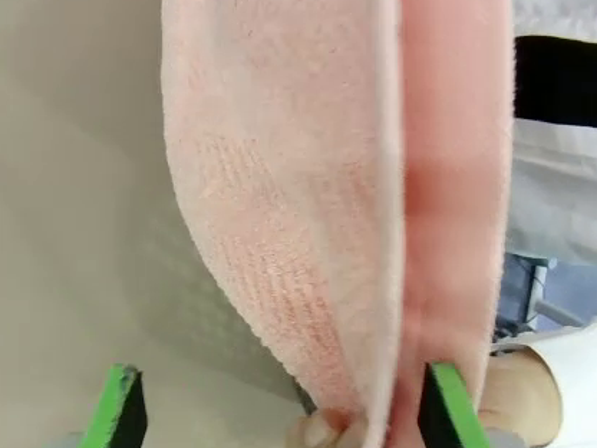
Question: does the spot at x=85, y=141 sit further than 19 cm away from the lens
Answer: yes

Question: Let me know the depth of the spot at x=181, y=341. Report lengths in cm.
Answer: Its depth is about 53 cm.

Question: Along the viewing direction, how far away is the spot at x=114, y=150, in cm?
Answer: 46 cm from the camera.

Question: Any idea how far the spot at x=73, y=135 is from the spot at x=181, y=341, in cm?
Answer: Just about 24 cm.

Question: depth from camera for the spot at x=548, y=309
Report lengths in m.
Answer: About 1.95 m from the camera.

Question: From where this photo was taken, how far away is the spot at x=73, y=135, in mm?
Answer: It's 446 mm away.

